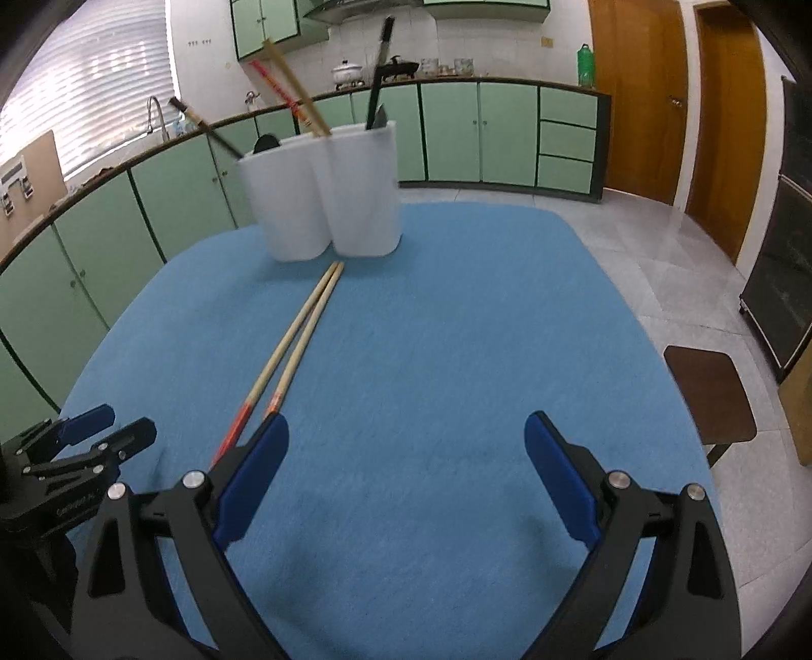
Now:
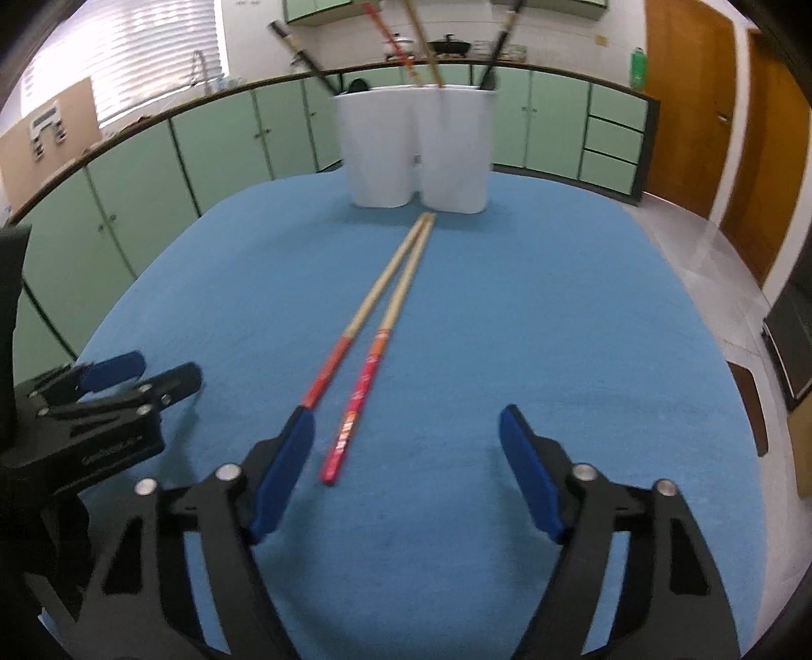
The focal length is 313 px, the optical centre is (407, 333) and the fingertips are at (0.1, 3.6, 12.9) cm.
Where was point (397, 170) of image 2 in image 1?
[307, 223]
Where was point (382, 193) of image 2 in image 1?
[298, 246]
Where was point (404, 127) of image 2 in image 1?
[305, 180]
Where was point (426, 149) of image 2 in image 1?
[326, 199]
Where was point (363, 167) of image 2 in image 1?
[275, 224]
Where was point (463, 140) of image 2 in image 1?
[360, 185]
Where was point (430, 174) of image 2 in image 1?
[336, 222]
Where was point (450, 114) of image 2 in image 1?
[342, 162]
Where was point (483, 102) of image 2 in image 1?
[373, 143]
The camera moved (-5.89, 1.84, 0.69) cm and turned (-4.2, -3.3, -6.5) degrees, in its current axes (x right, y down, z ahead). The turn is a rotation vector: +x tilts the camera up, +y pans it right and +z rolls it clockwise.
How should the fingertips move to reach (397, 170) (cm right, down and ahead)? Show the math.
Same point in image 1: (307, 223)
Lens distortion: too large to triangulate
Depth by eye ~ 26.8 cm
Right of the camera ~ -1.0 cm
Down from the camera ~ -15.4 cm
From the fingertips = (right, down, depth) - fingertips = (-1.0, -15.4, 26.8) - (0.1, 3.6, 12.9) = (-1.1, -19.0, 13.9) cm
Between the fingers? no
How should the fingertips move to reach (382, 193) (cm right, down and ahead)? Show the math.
Same point in image 1: (298, 246)
Lens distortion: too large to triangulate
Depth by eye ~ 28.6 cm
Right of the camera ~ -2.4 cm
Down from the camera ~ -13.8 cm
From the fingertips = (right, down, depth) - fingertips = (-2.4, -13.8, 28.6) - (0.1, 3.6, 12.9) = (-2.5, -17.4, 15.7) cm
Between the fingers? no
